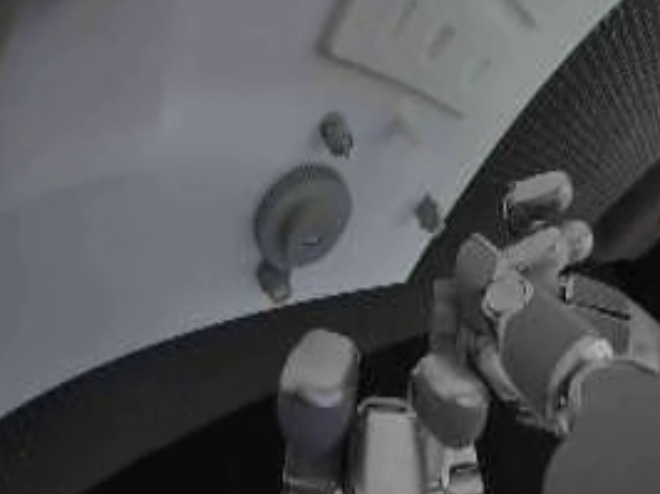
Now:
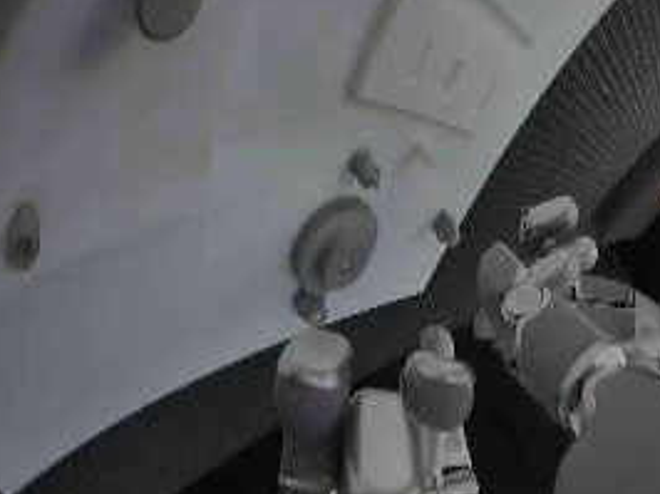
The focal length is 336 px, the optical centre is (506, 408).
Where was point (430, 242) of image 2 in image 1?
[412, 228]
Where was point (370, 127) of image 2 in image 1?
[345, 91]
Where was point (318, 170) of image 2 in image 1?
[285, 132]
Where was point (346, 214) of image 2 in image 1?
[315, 184]
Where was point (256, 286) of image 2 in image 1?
[217, 253]
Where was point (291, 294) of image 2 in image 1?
[254, 265]
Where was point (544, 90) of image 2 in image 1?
[545, 80]
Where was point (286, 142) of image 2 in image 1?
[249, 97]
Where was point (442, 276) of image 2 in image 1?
[427, 268]
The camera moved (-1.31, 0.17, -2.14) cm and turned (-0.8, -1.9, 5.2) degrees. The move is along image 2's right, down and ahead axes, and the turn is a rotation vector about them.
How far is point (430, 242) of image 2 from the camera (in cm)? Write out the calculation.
Same point in image 1: (412, 228)
Lens distortion: too large to triangulate
Estimated depth: about 29.8 cm
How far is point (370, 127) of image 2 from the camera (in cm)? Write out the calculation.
Same point in image 1: (345, 91)
Lens distortion: too large to triangulate
Estimated depth: about 15.0 cm
